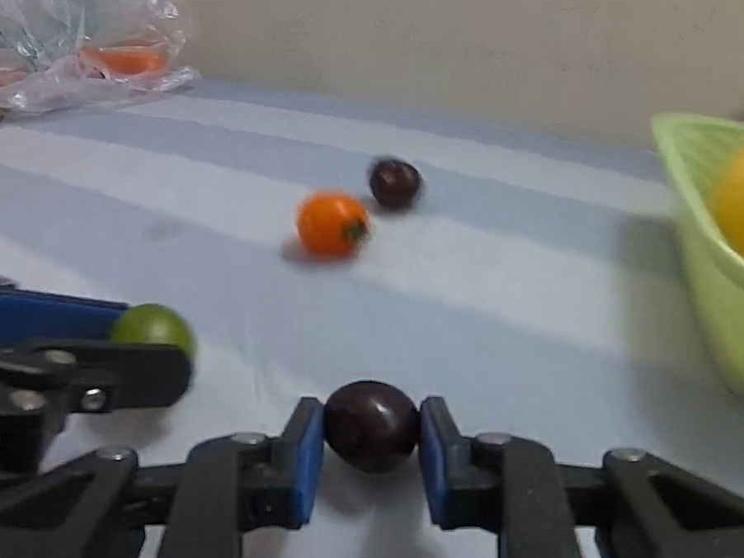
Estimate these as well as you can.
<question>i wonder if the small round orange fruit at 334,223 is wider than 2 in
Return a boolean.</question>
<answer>false</answer>
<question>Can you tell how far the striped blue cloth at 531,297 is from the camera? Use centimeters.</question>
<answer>Its depth is about 23.2 cm.</answer>
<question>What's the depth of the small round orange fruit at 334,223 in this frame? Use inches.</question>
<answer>Its depth is about 9.8 in.</answer>
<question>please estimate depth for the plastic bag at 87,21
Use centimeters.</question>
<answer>Around 50.2 cm.</answer>
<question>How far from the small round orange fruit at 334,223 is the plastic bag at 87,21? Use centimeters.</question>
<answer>41.6 cm or so.</answer>
